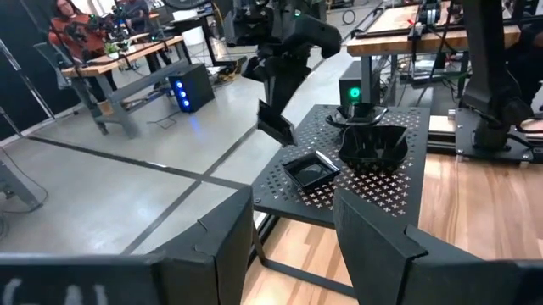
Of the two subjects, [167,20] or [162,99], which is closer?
[167,20]

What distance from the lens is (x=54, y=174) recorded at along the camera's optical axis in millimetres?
2796

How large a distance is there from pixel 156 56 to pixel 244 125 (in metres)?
1.632

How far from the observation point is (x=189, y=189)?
7.091 ft

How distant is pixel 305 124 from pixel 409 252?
0.490m

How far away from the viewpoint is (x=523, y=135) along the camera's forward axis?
1.888 ft

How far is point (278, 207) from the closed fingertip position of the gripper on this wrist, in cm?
26.2

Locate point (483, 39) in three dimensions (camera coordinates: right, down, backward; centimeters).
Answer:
(35.1, -19.3, -45.3)

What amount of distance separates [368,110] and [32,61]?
4871mm

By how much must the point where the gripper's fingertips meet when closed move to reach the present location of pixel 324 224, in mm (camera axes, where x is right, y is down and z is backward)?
(52, 66, -225)

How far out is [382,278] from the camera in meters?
0.071

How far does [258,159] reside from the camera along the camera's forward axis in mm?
2323

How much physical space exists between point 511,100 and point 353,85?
63.88 inches

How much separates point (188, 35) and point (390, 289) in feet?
16.738

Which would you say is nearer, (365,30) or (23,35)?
(365,30)

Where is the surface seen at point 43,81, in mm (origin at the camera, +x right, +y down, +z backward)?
(-3247, -1037, -3845)

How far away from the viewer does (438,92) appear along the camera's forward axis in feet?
8.706

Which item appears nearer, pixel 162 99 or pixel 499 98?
pixel 499 98

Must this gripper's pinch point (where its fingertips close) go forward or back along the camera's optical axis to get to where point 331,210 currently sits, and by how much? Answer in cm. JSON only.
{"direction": "forward", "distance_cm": 23.4}

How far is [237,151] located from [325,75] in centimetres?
191.6

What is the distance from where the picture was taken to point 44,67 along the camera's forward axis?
12.559 ft

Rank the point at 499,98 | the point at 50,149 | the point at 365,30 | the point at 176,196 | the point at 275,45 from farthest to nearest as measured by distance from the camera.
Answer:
1. the point at 50,149
2. the point at 176,196
3. the point at 365,30
4. the point at 499,98
5. the point at 275,45

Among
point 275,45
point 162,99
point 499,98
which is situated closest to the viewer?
point 275,45

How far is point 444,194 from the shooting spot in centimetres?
52.5

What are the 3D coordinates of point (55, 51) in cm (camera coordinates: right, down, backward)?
(-256.7, -122.6, -320.6)

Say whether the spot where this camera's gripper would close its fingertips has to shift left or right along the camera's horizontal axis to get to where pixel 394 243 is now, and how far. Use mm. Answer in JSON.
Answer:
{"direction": "right", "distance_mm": 19}

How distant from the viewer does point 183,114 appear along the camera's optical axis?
11.444 feet
